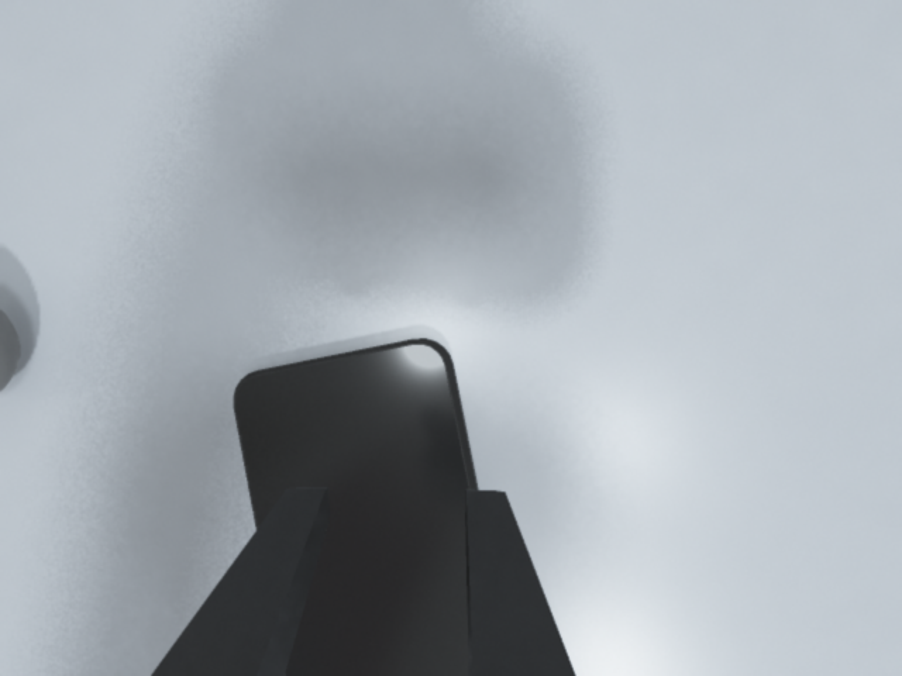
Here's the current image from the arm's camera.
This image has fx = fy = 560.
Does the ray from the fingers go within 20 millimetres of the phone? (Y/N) N
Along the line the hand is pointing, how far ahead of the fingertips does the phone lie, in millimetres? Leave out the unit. 53
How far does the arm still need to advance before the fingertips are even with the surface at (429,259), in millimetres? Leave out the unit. 87
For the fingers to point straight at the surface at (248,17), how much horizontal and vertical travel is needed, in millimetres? left 58 and up 100
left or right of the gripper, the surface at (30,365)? left
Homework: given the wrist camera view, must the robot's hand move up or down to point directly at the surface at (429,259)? up
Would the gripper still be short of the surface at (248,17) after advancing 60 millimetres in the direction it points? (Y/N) Y
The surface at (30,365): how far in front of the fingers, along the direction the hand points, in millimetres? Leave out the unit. 92
